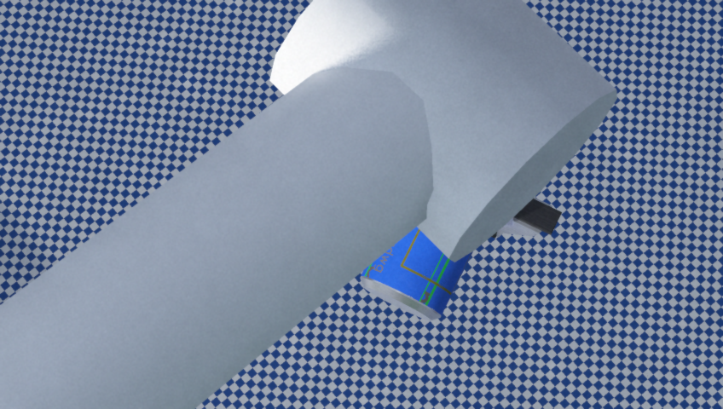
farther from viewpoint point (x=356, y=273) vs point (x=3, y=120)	point (x=3, y=120)
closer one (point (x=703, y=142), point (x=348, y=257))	point (x=348, y=257)
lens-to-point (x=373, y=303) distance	6.8 feet
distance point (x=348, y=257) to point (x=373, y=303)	4.7 feet
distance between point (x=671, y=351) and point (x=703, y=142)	0.9 feet
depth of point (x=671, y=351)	6.7 feet
